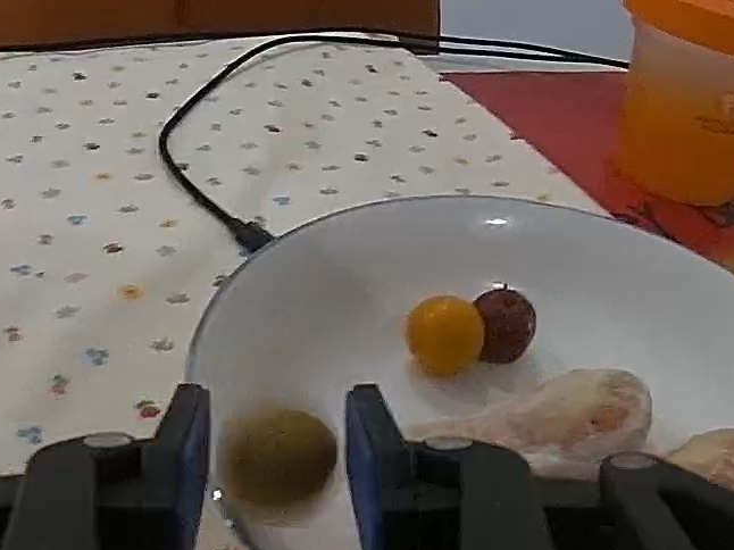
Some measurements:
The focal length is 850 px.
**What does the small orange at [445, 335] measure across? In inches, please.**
0.9 inches

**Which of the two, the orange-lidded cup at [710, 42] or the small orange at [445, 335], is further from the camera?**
the orange-lidded cup

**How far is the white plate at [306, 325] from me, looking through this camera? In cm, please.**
25.4 centimetres

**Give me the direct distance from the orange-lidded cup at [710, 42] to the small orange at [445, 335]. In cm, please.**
21.7 centimetres

